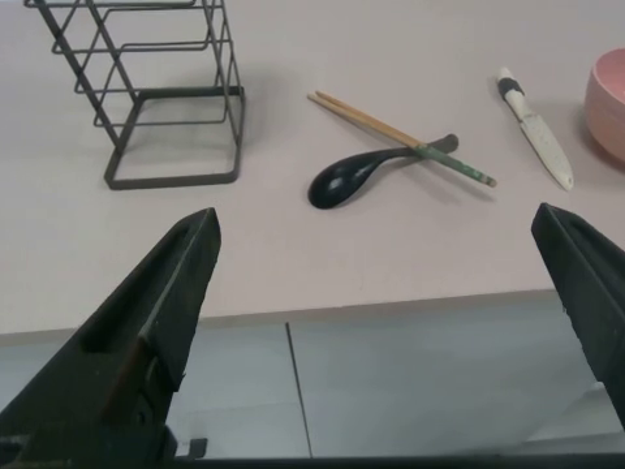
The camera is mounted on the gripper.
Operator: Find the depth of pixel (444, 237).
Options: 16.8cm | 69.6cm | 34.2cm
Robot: 34.2cm
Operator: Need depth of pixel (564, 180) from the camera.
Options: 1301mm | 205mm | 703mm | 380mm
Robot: 380mm
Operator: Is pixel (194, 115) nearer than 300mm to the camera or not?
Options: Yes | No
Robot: No
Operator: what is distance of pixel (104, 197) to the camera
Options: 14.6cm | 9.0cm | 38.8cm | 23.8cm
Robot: 38.8cm
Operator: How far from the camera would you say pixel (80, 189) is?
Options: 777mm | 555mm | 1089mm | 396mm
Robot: 396mm
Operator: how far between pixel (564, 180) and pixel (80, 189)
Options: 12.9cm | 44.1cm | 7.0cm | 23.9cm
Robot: 44.1cm
